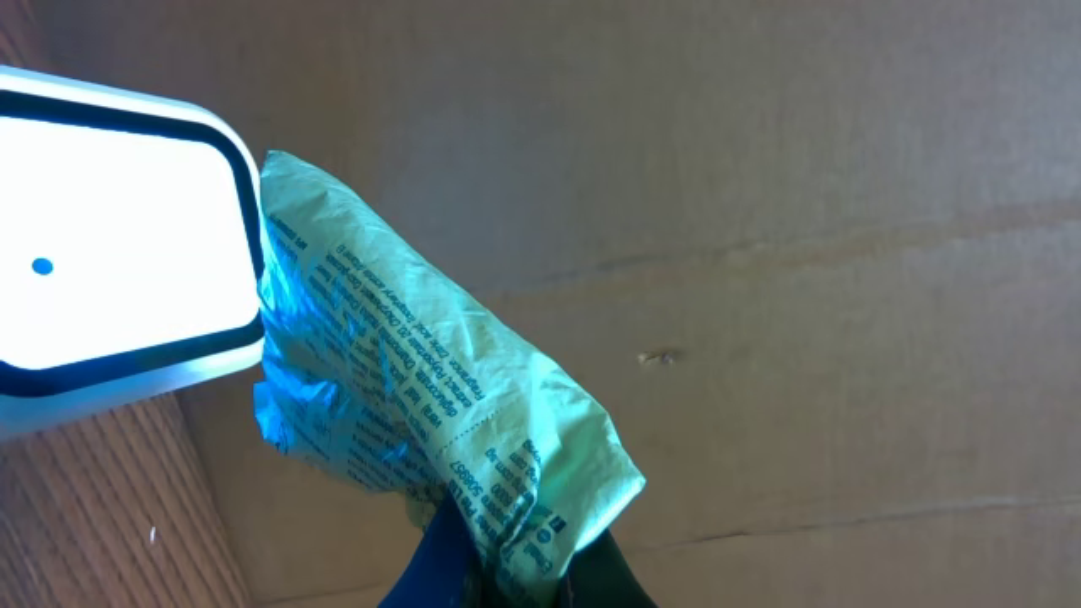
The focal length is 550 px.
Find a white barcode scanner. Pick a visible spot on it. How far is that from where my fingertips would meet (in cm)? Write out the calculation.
Where the fingertips would meet: pixel (534, 502), depth ~ 9.5 cm
White barcode scanner: pixel (132, 255), depth ~ 15.0 cm
Forward = object depth - fingertip depth = 15.0 - 9.5 = 5.5 cm
Right of the fingertips ~ -11.1 cm
Down from the fingertips ~ -4.7 cm
Straight-line distance = sqrt(forward**2 + right**2 + down**2) = sqrt(5.5**2 + (-11.1)**2 + (-4.7)**2) = 13.2 cm
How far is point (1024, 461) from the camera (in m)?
0.246
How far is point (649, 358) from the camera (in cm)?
24.9
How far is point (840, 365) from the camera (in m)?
0.243
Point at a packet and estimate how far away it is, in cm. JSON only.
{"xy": [411, 397], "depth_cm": 8.1}
